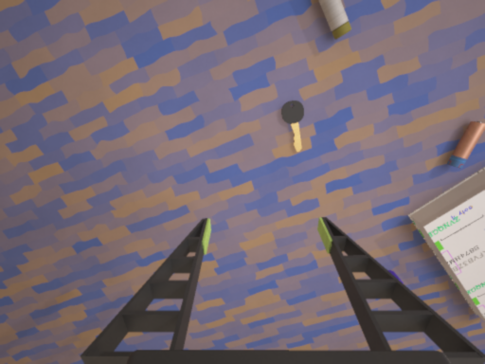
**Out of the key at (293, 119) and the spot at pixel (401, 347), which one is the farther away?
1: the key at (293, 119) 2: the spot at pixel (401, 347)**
2

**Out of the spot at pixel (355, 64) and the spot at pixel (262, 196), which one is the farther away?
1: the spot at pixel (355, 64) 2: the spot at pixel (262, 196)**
2

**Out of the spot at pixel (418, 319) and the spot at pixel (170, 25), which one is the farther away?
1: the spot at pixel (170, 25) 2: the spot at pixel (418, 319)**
1

